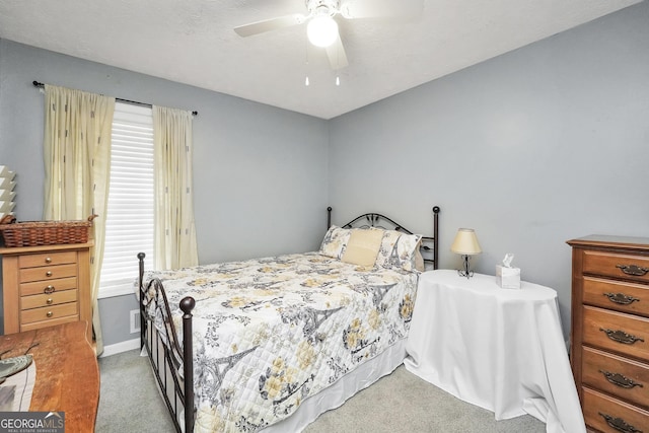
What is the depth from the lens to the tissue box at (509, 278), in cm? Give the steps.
Edges: (496, 277), (520, 277)
Real span across the view ≈ 17.8 cm
Span in pixels = 520 − 496 = 24 px
Focal length ≈ 290 px
Depth = focal length × real span ÷ span in pixels = 290 × 17.8 ÷ 24 = 215.1 cm
